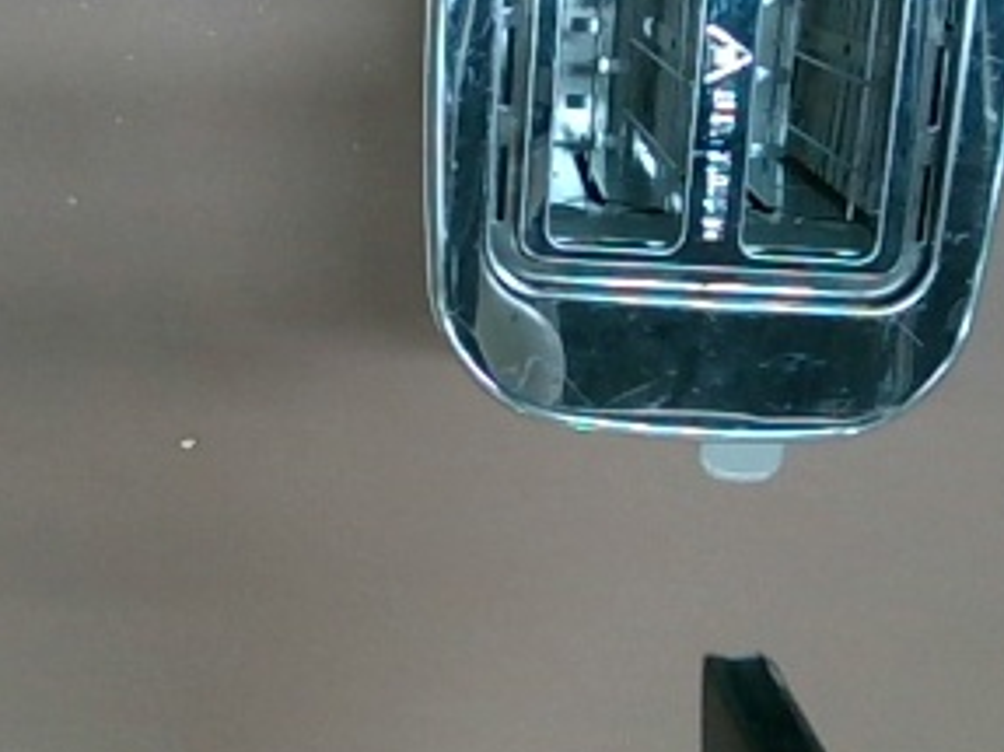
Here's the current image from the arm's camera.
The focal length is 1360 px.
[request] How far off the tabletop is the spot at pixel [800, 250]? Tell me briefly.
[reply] It's 16.9 cm up.
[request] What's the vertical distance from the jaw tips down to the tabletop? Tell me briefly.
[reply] I'd estimate 38.3 cm.
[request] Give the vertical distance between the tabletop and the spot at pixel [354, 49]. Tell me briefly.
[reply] It's 0.0 cm up.
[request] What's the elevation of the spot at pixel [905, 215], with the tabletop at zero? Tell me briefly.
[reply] It's 16.8 cm up.
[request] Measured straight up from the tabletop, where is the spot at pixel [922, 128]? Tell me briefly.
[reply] It's 16.6 cm up.
